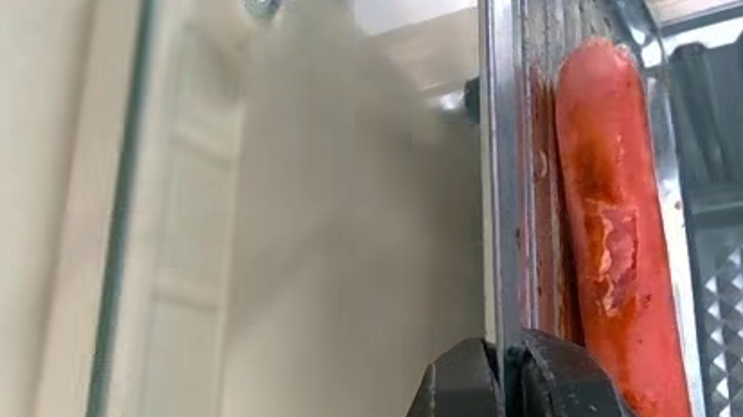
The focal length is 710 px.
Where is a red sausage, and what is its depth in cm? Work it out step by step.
Location: (603, 124)
Edges: (577, 271), (666, 257)
Size in the image = √((666 − 577)² + (271 − 257)²) = 90 px
True size ≈ 1.6 cm
Depth = focal length × true size ÷ size in the image = 710 × 1.6 ÷ 90 = 12.6 cm
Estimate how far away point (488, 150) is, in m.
0.100
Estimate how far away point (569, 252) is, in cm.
13.2
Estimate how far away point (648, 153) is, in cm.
13.1
